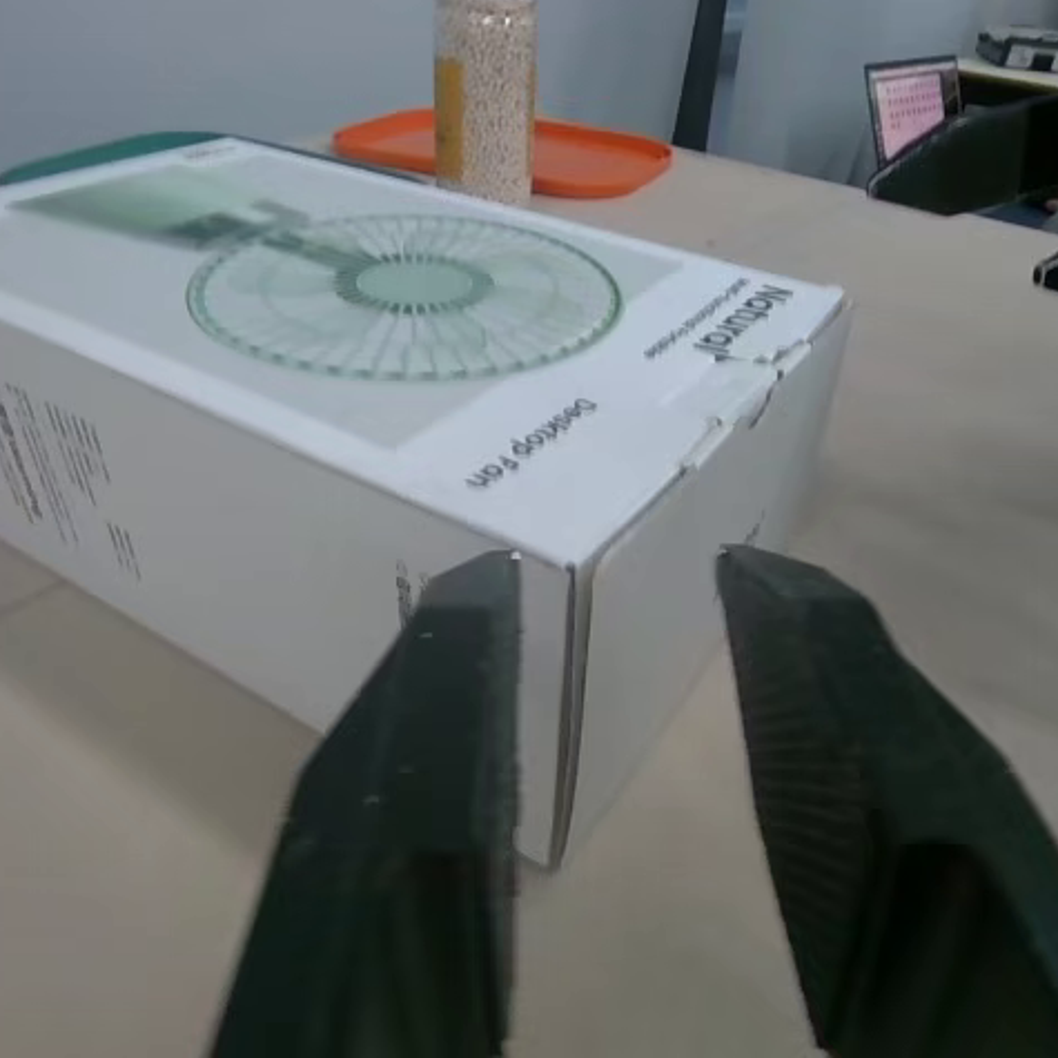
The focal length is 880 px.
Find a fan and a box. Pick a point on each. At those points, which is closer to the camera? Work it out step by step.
Fan: at (393, 299), depth ≈ 21.5 cm
Box: at (250, 384), depth ≈ 17.6 cm
Depths: 17.6 < 21.5
Closer: box
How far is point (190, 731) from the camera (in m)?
0.20
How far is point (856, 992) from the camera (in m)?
0.07
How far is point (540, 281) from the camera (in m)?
0.23
